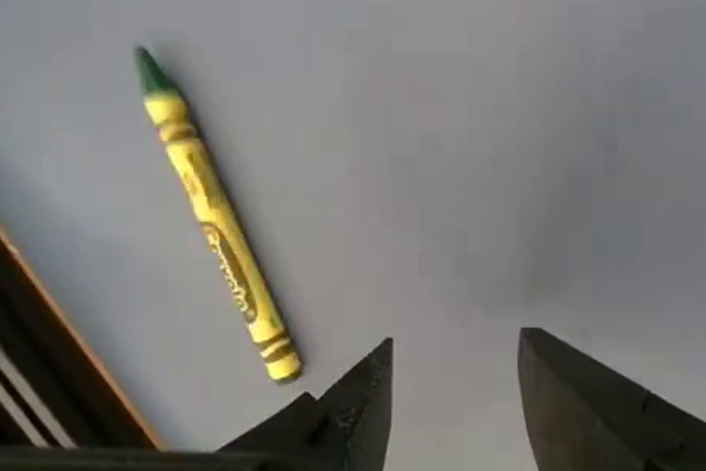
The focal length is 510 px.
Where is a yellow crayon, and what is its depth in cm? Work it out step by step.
Pixel: (165, 103)
Endpoints: (138, 47), (291, 379)
Size in the image = √((291 − 138)² + (379 − 47)²) = 366 px
Real size ≈ 10.3 cm
Depth = focal length × real size / size in the image = 510 × 10.3 / 366 = 14.4 cm
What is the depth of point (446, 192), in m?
0.119
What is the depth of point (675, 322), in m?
0.110
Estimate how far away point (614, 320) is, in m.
0.115
